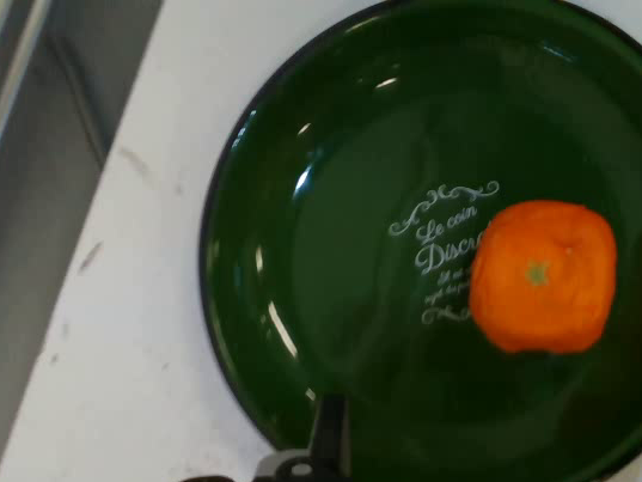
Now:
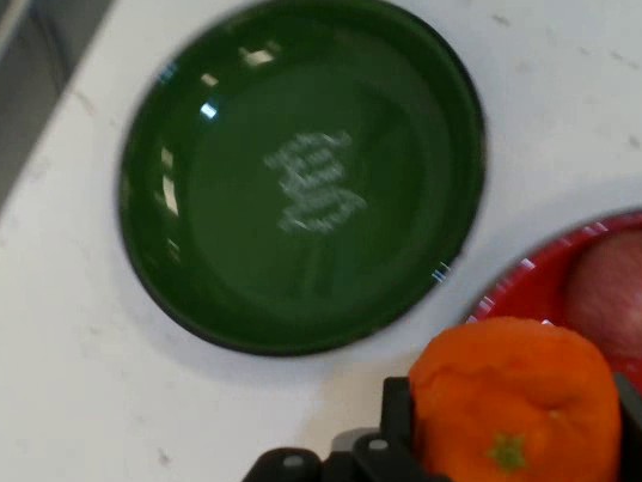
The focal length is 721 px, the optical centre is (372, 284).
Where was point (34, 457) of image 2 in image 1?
out of view
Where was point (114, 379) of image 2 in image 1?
out of view
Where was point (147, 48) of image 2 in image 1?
[210, 78]
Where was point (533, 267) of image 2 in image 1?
out of view
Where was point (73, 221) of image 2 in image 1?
[144, 314]
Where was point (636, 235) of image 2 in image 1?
out of view
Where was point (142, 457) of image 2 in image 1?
out of view
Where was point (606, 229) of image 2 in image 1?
out of view
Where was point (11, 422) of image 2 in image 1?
out of view
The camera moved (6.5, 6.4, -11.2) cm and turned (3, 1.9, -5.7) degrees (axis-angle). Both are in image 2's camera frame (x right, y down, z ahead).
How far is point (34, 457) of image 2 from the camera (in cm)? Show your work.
Same point in image 1: out of view, so can't triangulate
Depth by eye ≈ 45.4 cm
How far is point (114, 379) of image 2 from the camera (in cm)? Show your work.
Same point in image 1: out of view, so can't triangulate
Depth by eye ≈ 45.3 cm
